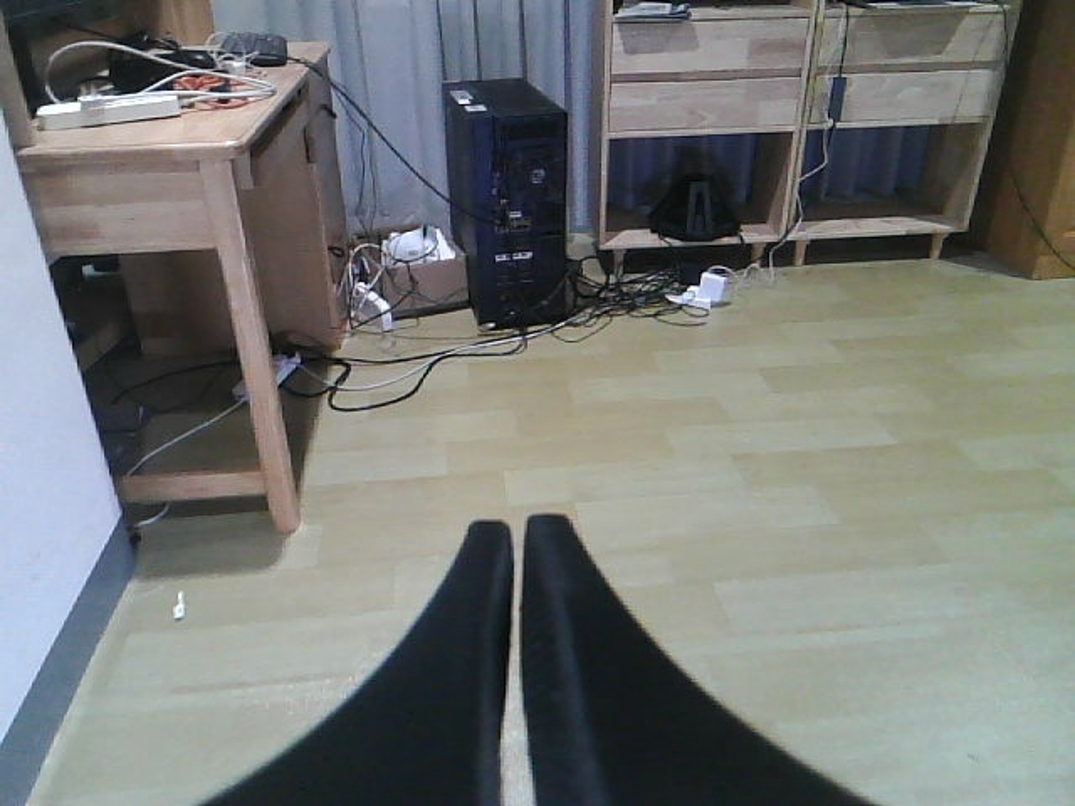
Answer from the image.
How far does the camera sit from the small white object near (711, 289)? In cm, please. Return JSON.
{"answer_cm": 245.0}
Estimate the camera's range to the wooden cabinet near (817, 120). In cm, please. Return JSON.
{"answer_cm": 244.4}
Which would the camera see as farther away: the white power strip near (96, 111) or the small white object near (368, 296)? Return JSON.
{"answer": "small white object"}
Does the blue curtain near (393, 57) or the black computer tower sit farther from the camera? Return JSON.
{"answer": "blue curtain"}
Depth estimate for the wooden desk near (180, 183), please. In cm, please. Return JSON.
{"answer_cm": 126.2}
